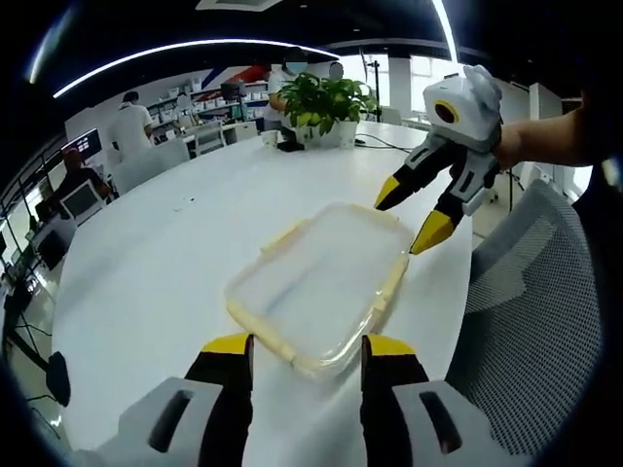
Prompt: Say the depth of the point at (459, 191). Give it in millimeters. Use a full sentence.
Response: The distance between the lens and the point at (459, 191) is 147 mm.

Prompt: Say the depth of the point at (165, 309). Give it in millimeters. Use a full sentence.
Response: The distance between the lens and the point at (165, 309) is 208 mm.

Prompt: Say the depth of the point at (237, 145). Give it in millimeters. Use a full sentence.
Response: The distance between the lens and the point at (237, 145) is 995 mm.

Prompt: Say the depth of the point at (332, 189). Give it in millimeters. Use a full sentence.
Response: The distance between the lens and the point at (332, 189) is 439 mm.

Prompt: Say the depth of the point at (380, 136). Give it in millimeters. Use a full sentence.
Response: The distance between the lens and the point at (380, 136) is 965 mm.

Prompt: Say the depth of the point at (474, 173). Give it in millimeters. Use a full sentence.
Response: The distance between the lens and the point at (474, 173) is 136 mm.

